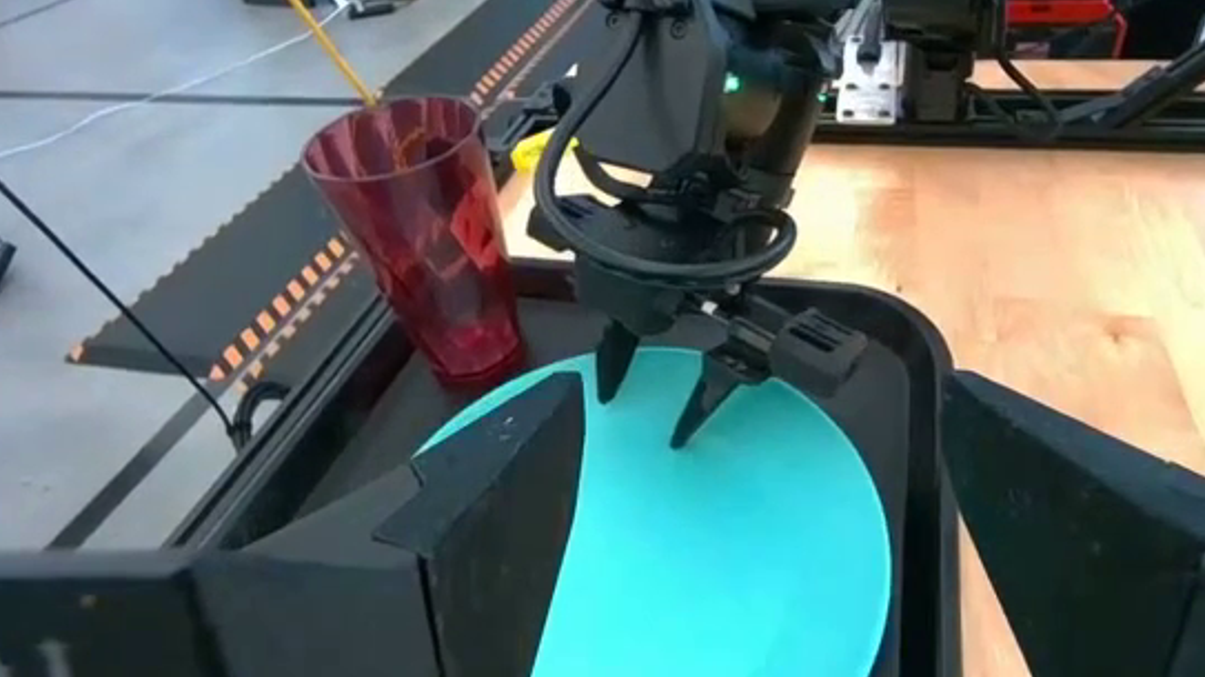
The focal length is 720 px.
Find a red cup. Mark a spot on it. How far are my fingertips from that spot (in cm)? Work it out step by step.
Where the fingertips would meet: pixel (767, 417), depth ≈ 11.0 cm
Red cup: pixel (422, 229), depth ≈ 36.6 cm
Forward = object depth - fingertip depth = 36.6 - 11.0 = 25.6 cm
Right of the fingertips ≈ -15.2 cm
Down from the fingertips ≈ -5.1 cm
Total distance = sqrt(forward^2 + right^2 + down^2) = sqrt(25.6^2 + (-15.2)^2 + (-5.1)^2) = 30.2 cm
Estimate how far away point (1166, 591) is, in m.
0.061
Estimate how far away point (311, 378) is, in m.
0.429
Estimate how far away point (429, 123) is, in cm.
39.0
